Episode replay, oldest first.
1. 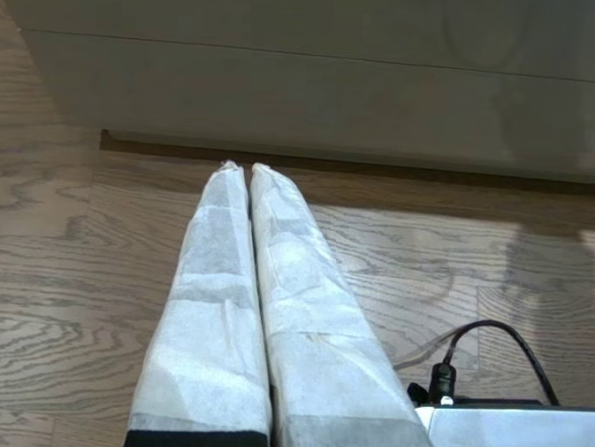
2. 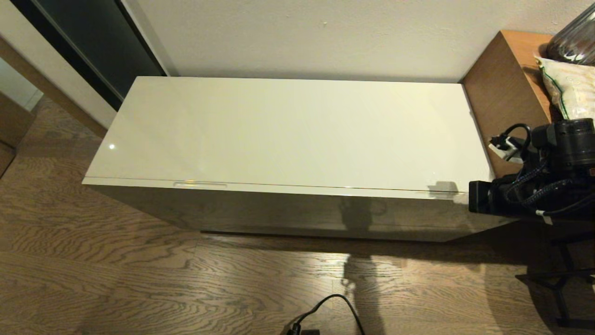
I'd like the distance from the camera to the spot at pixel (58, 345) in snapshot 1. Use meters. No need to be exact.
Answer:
0.82
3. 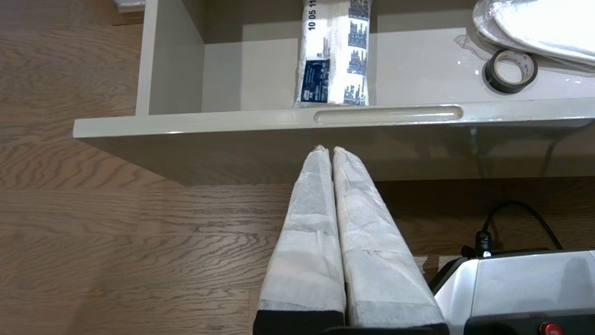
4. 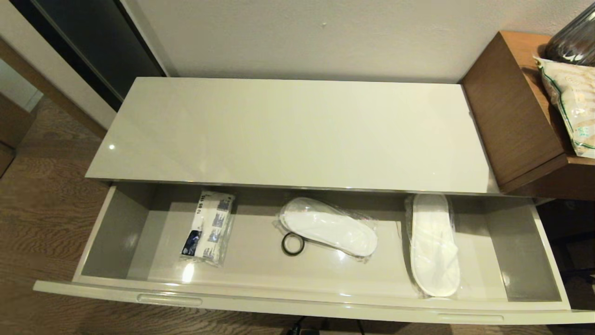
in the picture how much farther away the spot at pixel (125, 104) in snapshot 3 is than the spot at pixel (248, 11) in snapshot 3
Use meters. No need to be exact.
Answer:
0.46
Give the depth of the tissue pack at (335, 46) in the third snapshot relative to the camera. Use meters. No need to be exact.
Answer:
0.50
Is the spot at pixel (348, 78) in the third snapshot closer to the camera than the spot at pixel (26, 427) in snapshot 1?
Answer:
yes
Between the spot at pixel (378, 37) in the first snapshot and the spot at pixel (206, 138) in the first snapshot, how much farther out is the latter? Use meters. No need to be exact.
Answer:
0.28
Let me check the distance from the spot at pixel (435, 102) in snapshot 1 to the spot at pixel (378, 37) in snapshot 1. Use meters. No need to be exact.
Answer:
0.15
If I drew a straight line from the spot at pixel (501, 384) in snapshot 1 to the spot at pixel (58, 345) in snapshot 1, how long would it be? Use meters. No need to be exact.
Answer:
0.65
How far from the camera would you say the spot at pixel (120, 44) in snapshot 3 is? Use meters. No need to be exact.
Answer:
1.10
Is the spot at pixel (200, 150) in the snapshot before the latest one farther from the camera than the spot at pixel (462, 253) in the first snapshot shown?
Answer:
no
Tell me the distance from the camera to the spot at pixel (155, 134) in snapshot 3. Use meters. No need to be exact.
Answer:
0.32
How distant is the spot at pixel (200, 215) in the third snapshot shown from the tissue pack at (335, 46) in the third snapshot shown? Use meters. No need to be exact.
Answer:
0.60
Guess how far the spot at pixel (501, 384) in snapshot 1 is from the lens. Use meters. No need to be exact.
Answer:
0.89
